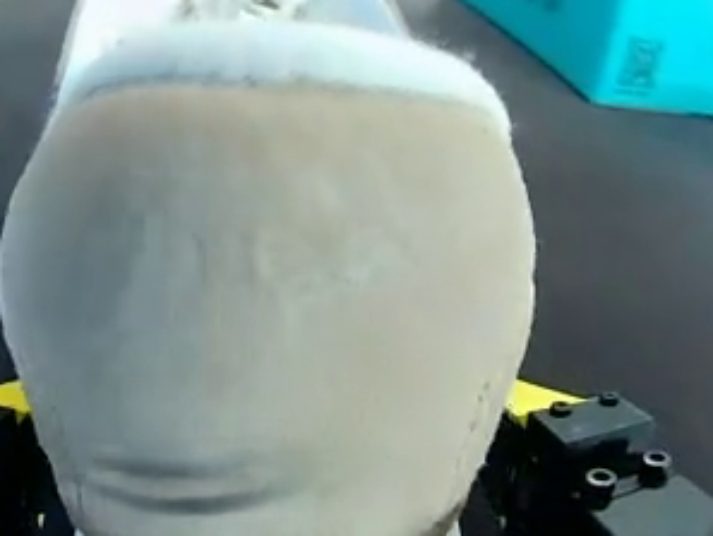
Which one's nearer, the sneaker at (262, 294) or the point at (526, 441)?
the sneaker at (262, 294)
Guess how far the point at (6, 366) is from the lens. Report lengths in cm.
13.6 cm
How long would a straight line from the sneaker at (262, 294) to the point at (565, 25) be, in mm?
425 mm
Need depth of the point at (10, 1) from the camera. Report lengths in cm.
48.0 cm
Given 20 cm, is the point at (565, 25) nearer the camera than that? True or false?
false
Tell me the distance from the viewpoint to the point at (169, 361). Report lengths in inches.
1.7 in
